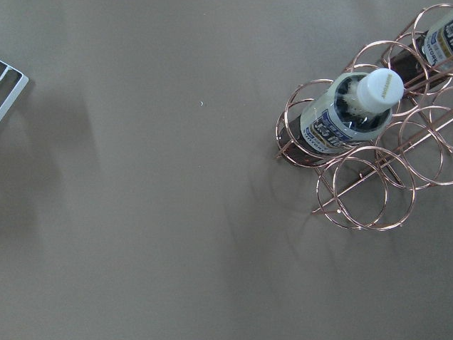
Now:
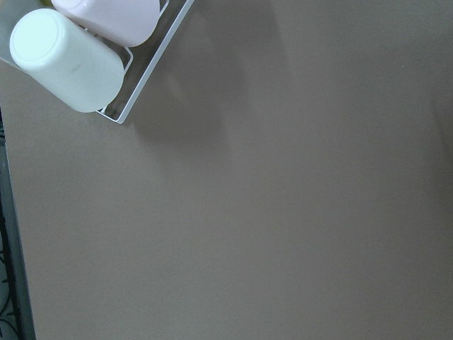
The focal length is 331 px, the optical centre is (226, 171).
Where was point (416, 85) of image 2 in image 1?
[209, 183]
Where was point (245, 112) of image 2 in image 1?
[57, 206]
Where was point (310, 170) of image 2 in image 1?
[115, 261]
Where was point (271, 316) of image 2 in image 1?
out of view
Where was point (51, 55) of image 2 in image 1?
out of view
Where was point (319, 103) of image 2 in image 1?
[125, 198]
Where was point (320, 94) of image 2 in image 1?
[127, 190]
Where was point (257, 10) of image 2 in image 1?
[73, 111]
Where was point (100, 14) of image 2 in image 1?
out of view
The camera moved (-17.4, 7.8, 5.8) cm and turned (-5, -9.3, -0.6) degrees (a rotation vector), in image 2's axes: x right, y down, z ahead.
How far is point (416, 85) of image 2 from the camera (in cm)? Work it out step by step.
Match in image 1: (209, 183)
Lens distortion: small
With the camera's turn undone = (209, 183) rotated by (5, 9.3, 0.6) degrees = (263, 154)
Disparity in x = 263 - 416 = -153 px
Pixels from centre = 263 - 226 = 37 px
Depth = (focal length × move right - pixels from centre × move ahead) / disparity = (331 × (-17.4) - 37 × 5.8) / (-153) = (-5759.4 - 214.6) / (-153) = -5974 / (-153) = 39.0 cm
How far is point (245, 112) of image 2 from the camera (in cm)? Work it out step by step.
Match in image 1: (57, 206)
Lens distortion: small
With the camera's turn undone = (57, 206) rotated by (5, 9.3, 0.6) degrees = (121, 174)
Disparity in x = 121 - 245 = -124 px
Pixels from centre = 121 - 226 = -105 px
Depth = (focal length × move right - pixels from centre × move ahead) / disparity = (331 × (-17.4) - (-105) × 5.8) / (-124) = (-5759.4 - (-609)) / (-124) = -5150.4 / (-124) = 41.5 cm
